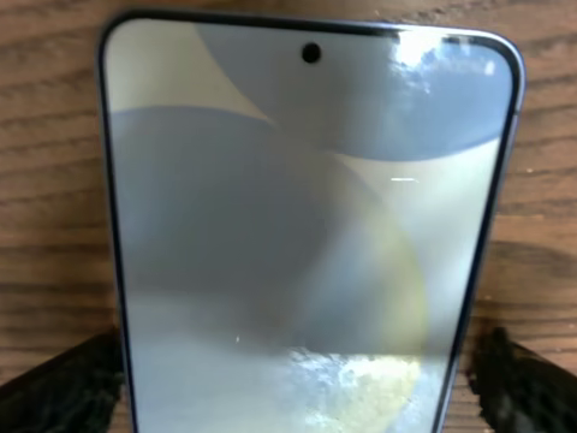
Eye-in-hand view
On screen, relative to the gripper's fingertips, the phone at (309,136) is higher.
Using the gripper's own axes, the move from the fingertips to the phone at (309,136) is 0 inches to the right, 2 inches up and 0 inches forward.
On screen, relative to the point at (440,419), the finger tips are higher.
